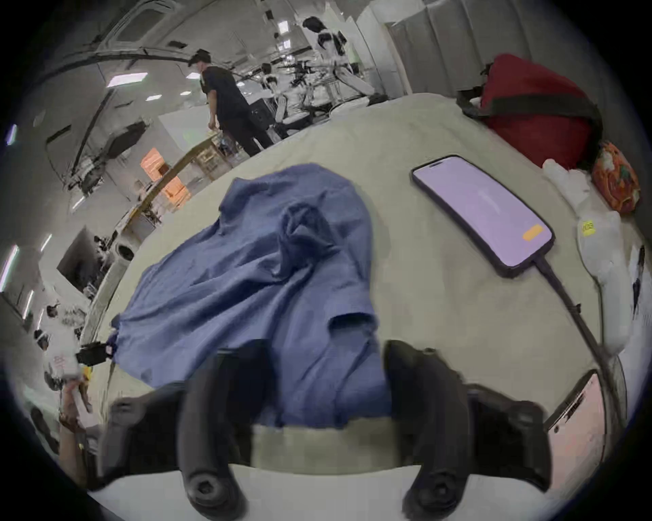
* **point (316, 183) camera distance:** 24.5cm
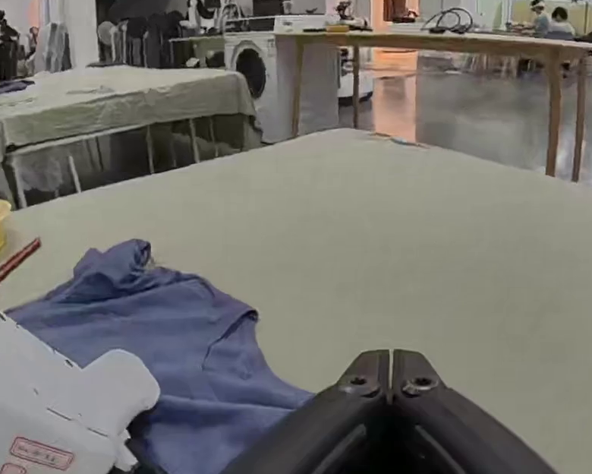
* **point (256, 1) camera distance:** 671.4cm
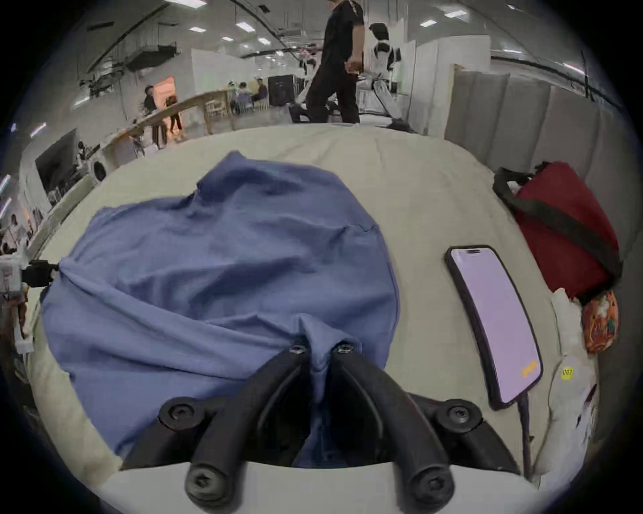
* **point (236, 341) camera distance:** 9.5cm
